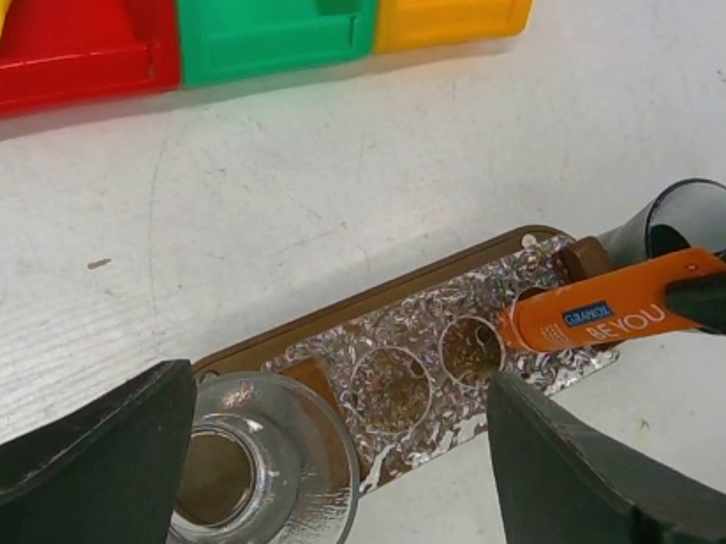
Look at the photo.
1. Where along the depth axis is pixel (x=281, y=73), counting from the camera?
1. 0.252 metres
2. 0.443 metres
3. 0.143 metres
2. 0.443 metres
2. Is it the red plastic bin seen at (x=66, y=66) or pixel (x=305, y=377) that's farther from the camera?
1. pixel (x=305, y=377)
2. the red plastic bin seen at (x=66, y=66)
2. the red plastic bin seen at (x=66, y=66)
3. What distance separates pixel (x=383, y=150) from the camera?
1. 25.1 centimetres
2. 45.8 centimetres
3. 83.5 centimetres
2. 45.8 centimetres
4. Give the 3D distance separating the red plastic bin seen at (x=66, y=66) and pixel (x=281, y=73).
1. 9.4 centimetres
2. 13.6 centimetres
2. 13.6 centimetres
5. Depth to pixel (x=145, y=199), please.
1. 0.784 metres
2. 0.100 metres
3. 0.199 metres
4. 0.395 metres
4. 0.395 metres
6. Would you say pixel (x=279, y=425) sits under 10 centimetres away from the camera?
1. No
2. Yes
1. No
